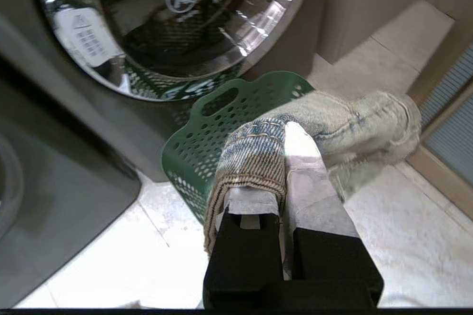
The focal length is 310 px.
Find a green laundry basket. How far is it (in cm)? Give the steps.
Location: (243, 99)
Edges: (176, 189), (274, 71)
Size in pixels = √((274 − 176)² + (189 − 71)²) = 153 px
Physical size ≈ 36.3 cm
Depth = focal length × physical size / size in pixels = 310 × 36.3 / 153 = 73.5 cm
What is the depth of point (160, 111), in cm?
68.6
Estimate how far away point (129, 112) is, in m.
0.624
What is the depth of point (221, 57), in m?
0.688
